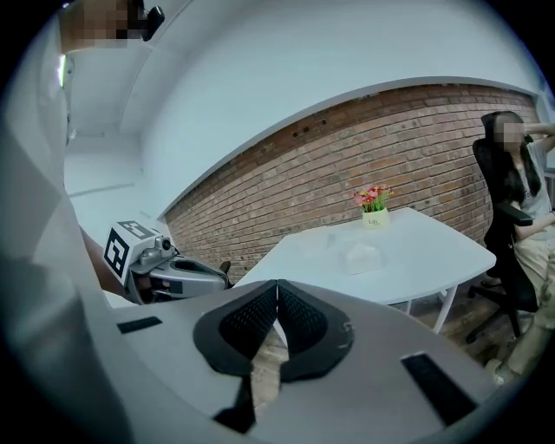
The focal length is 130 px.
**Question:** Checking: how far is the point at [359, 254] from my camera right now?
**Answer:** In camera coordinates, the point at [359, 254] has a depth of 12.1 in.

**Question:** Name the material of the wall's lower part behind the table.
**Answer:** Brick

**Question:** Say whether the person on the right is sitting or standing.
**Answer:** Sitting

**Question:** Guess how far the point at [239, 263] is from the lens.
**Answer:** The point at [239, 263] is at a depth of 49.0 in.

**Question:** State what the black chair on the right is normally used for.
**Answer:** Sitting on

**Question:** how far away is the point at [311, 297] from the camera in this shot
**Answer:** Along the camera's viewing axis, the point at [311, 297] is 3.0 in out.

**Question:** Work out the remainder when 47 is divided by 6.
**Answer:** 5

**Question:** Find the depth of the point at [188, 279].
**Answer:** The point at [188, 279] sits 5.6 in from the camera.

